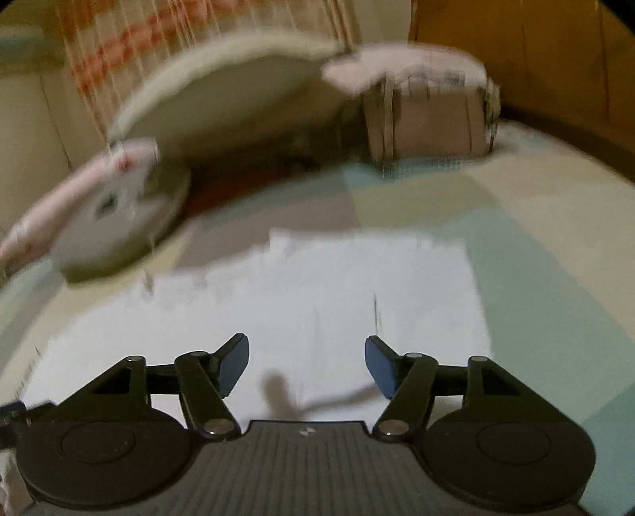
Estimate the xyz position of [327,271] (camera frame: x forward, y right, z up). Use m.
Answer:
(0.258, 0.018, 0.001)

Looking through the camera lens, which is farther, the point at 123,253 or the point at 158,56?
the point at 158,56

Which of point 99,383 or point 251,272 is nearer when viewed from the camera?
point 99,383

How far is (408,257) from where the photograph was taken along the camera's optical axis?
24.2 centimetres

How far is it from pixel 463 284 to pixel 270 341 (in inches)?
5.91

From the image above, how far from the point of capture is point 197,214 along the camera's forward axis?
50.2 centimetres

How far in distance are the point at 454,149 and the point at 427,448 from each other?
1.532 ft

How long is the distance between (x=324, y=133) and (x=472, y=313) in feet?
1.615

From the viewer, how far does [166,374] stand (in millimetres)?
87

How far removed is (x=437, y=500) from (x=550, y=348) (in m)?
0.170

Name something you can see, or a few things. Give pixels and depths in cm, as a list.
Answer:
- checked bedsheet (536, 238): 21.8 cm
- pink handbag (429, 119): 39.2 cm

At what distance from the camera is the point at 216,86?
38.1 centimetres

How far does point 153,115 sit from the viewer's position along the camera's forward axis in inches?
14.85

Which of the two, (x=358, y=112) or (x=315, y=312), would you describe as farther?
(x=358, y=112)

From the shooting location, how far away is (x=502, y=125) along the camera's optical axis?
517 mm

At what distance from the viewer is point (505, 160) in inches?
14.46

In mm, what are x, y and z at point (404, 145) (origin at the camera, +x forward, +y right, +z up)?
(428, 156, 204)

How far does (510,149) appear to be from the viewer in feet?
1.301
